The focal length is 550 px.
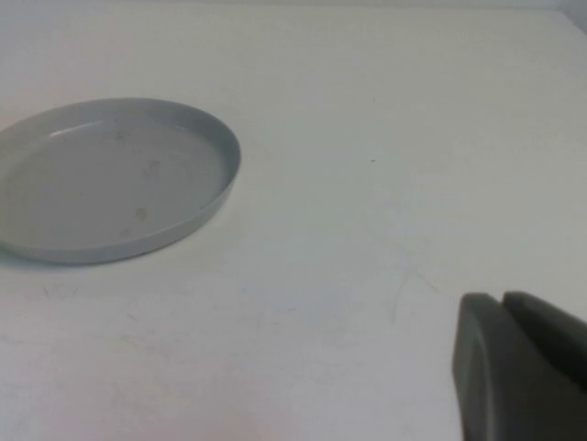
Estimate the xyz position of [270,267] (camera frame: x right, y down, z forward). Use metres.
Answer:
(-0.009, 0.023, 0.308)

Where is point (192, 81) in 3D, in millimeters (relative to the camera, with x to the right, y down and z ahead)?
(-81, -125, 478)

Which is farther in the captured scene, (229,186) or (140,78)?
(140,78)

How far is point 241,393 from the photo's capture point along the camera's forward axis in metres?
0.247

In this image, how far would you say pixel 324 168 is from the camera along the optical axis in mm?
386

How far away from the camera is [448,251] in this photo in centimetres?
32.7

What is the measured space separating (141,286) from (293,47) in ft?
1.109

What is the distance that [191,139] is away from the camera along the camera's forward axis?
1.307ft

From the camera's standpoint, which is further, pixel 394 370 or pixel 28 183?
pixel 28 183

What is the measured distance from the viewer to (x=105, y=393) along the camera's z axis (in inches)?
9.60

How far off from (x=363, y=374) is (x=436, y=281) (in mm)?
78

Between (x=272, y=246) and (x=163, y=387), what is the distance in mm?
106

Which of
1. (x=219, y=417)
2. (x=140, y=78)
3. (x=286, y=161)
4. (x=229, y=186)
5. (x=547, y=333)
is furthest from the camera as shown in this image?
(x=140, y=78)

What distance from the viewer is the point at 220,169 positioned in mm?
369

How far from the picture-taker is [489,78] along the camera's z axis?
515 mm

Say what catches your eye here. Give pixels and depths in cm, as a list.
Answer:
- grey plate (110, 179): 36.0 cm

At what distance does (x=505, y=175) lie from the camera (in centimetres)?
39.3

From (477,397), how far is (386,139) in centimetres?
33.6
